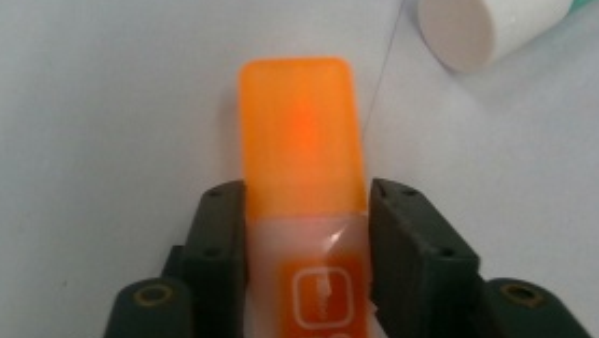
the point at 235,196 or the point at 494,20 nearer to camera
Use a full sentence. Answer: When the point at 235,196 and the point at 494,20 are compared by distance to the camera, the closer is the point at 235,196.
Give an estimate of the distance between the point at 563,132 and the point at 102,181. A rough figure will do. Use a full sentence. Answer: The distance of the point at 563,132 from the point at 102,181 is about 12 cm.
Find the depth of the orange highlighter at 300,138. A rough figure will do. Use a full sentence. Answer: The orange highlighter at 300,138 sits 9 cm from the camera.
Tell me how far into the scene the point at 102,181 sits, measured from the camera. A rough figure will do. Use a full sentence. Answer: Seen from the camera, the point at 102,181 lies at a depth of 11 cm.
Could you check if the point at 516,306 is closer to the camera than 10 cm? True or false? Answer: true
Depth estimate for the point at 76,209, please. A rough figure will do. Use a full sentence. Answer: By my estimate, the point at 76,209 is 11 cm from the camera.
